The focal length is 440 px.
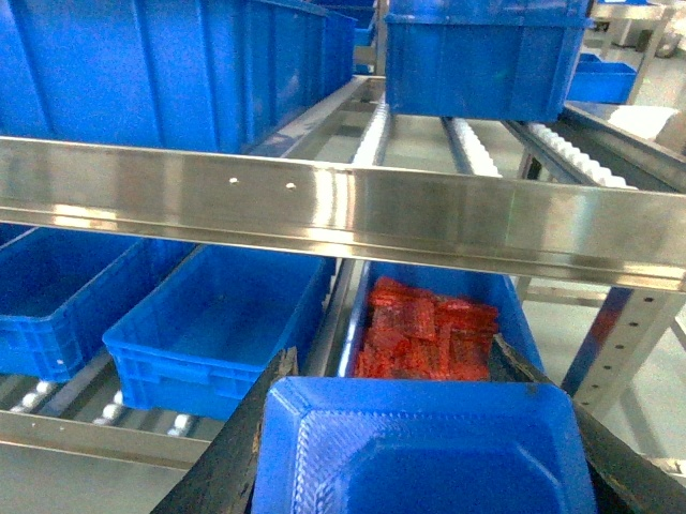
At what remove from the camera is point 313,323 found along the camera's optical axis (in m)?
1.01

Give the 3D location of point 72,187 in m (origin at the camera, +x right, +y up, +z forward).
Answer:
(-0.294, 0.084, 0.452)

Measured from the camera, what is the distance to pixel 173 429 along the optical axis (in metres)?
0.79

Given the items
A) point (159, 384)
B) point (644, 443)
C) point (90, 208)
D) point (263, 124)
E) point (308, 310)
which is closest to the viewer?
point (90, 208)

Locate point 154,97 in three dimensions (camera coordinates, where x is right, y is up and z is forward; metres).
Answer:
(-0.203, 0.176, 0.444)

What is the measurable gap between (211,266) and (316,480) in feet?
3.64

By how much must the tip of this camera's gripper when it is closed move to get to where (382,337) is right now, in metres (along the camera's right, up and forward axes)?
(0.055, -0.127, 0.827)

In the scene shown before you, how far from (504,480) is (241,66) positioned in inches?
18.76

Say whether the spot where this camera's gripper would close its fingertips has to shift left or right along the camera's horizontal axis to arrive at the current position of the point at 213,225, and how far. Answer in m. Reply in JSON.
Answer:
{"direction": "left", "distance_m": 0.155}

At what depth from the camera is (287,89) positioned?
24.66 inches

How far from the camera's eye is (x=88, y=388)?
0.86 metres

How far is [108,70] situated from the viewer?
439mm

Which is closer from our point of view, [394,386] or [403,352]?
[394,386]

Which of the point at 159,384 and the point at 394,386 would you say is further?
the point at 159,384

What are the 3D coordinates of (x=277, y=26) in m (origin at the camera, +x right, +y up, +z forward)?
(-0.093, 0.300, 0.532)

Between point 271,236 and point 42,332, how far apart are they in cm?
62.4

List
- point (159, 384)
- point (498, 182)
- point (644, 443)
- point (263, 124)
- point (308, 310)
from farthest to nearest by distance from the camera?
1. point (644, 443)
2. point (308, 310)
3. point (159, 384)
4. point (263, 124)
5. point (498, 182)

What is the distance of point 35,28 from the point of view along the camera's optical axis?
42.9 centimetres

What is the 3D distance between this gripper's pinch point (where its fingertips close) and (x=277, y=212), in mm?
363

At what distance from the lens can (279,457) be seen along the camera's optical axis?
0.226 feet

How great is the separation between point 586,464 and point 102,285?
1.06m

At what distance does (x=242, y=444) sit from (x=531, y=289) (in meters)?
1.47

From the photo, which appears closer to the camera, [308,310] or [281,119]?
[281,119]

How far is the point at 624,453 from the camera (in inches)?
2.51

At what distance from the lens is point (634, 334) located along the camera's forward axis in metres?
0.64

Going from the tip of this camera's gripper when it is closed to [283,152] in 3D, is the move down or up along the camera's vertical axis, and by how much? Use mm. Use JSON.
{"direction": "up", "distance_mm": 142}

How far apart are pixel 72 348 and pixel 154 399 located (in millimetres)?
216
